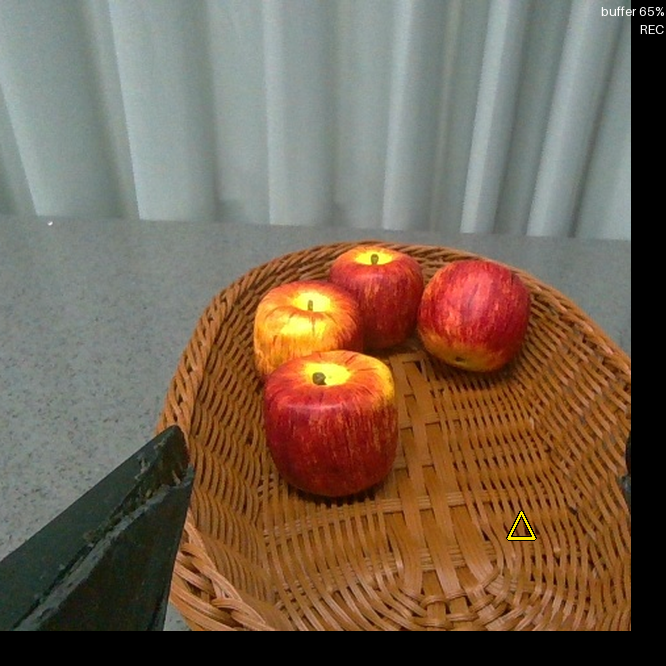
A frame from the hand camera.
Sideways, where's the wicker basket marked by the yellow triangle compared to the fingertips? Should be 7.4 cm to the right.
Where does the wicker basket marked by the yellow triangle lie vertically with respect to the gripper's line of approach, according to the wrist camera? Approximately 14.3 cm down.
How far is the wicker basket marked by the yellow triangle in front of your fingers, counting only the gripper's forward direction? 9.3 cm along the approach axis.
